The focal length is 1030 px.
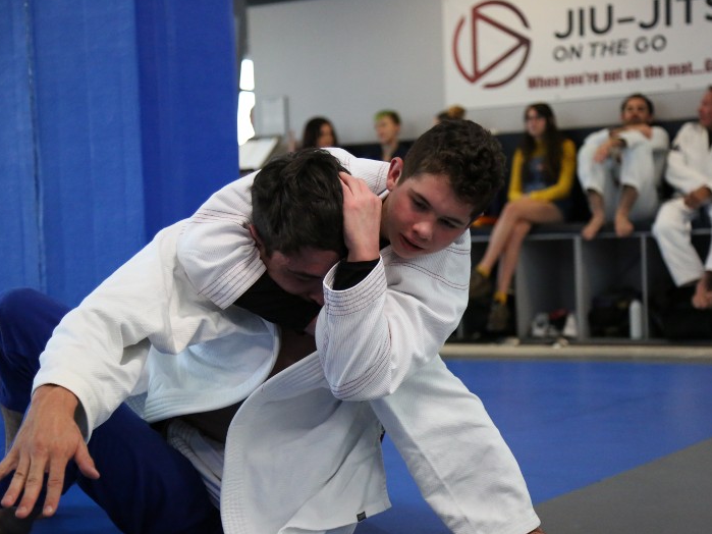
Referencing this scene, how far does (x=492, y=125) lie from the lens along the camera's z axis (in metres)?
8.26

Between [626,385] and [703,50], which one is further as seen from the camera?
[703,50]

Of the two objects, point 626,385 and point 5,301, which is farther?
point 626,385

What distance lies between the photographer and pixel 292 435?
2.07 meters

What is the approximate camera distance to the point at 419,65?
8.64 metres

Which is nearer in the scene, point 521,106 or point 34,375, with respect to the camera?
point 34,375

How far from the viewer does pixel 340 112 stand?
29.5 ft

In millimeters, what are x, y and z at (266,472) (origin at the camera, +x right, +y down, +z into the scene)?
(-177, 406, 2035)

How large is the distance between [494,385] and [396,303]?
10.7 feet

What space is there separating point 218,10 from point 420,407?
5.34 ft

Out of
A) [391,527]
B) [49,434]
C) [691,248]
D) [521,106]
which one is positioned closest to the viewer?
[49,434]

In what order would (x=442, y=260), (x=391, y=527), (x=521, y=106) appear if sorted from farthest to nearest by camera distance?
(x=521, y=106) → (x=391, y=527) → (x=442, y=260)

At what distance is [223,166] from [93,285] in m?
0.53

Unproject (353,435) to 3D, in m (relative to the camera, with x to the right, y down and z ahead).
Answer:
(0.00, 0.35, 2.12)

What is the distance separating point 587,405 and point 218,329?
2.70 metres

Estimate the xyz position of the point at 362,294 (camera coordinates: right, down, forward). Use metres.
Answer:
(0.01, 0.05, 1.74)

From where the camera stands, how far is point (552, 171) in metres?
7.42

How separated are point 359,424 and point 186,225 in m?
0.54

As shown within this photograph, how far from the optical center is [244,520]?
2.01 m

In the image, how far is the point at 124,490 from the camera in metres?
1.99

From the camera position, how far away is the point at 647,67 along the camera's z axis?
25.0ft

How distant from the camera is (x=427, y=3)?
857 centimetres

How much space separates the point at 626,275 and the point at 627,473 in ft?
16.1
